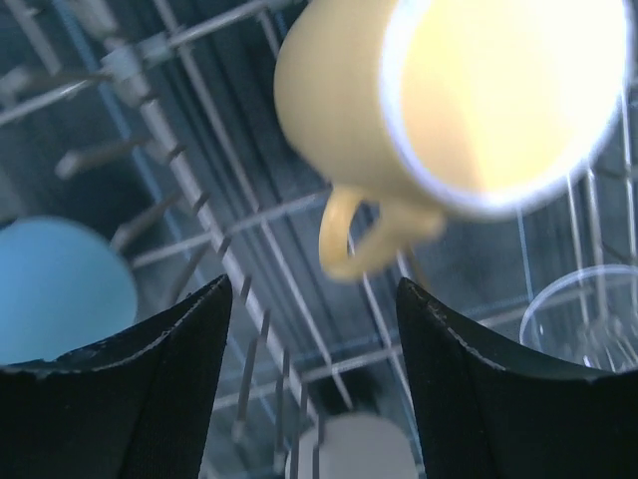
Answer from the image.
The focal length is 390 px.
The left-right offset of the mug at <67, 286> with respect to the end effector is 115 millimetres left.
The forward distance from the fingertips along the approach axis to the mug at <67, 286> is 15 millimetres.
